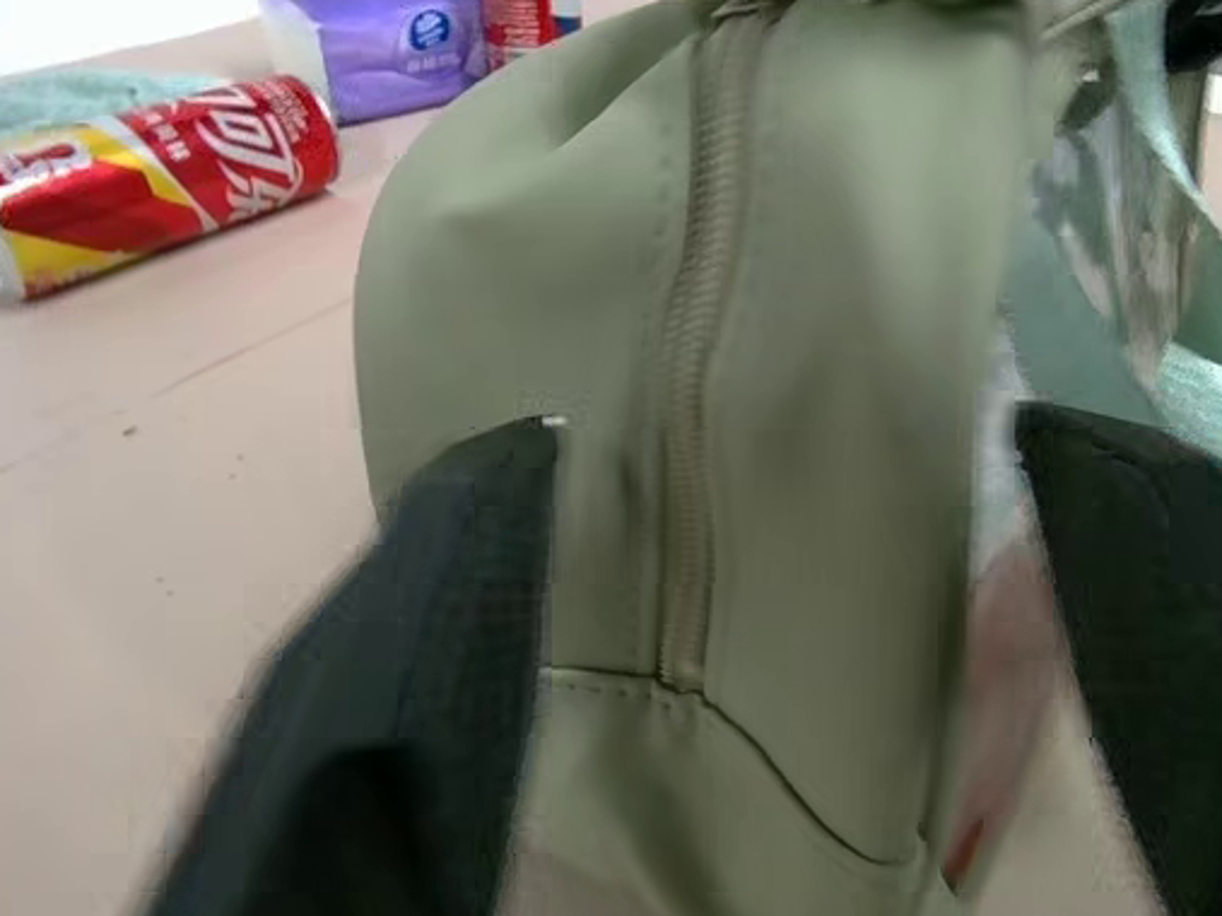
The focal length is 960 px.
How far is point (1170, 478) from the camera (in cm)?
8.0
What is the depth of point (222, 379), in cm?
32.5
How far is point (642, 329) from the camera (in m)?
0.120
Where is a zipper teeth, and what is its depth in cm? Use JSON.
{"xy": [731, 54], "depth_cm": 11.8}
